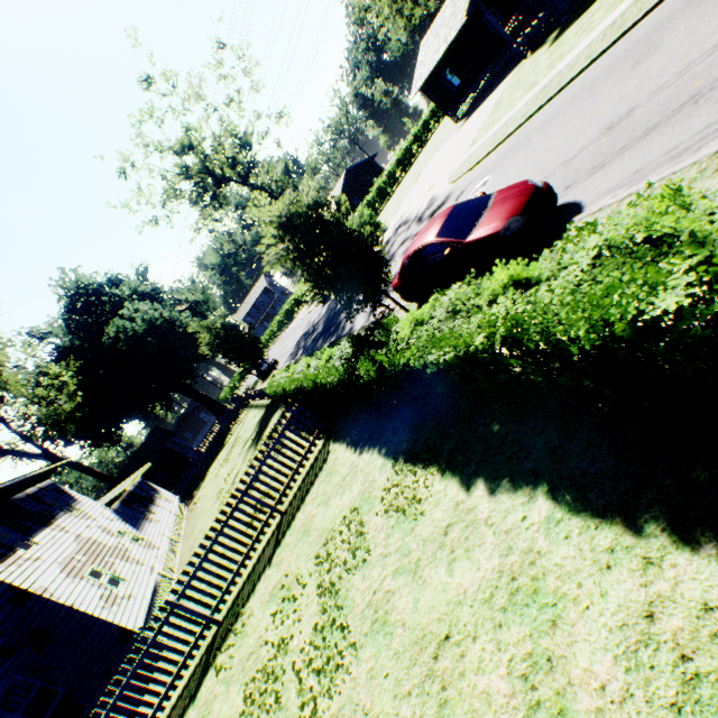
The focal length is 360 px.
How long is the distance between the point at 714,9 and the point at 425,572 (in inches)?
480

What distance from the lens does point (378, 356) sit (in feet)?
19.4

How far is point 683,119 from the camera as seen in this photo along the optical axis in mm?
6082

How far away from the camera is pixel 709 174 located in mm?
4770

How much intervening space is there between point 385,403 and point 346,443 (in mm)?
2141

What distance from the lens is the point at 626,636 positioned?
284 centimetres

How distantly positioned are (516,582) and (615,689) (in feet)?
3.69

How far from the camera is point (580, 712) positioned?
9.19 ft

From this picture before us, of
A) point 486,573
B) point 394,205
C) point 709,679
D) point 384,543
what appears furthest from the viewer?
point 394,205

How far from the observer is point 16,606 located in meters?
11.2

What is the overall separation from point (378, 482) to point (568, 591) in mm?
4227

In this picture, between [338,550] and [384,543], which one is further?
[338,550]

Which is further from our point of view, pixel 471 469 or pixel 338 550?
pixel 338 550

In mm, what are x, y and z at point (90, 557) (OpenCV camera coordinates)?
(-11145, 8213, 14891)

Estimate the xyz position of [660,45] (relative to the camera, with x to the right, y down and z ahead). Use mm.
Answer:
(7053, -7342, 8406)

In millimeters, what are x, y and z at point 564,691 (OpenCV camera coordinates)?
(1695, 2738, 2955)

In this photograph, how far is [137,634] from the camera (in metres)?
12.3

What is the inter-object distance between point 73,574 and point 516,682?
16.3 meters

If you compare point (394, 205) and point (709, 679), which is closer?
point (709, 679)

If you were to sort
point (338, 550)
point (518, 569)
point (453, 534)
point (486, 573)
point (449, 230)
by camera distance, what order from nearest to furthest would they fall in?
point (518, 569), point (486, 573), point (453, 534), point (338, 550), point (449, 230)

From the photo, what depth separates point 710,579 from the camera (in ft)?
8.68

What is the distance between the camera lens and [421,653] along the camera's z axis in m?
4.23

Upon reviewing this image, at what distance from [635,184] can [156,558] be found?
23028 millimetres
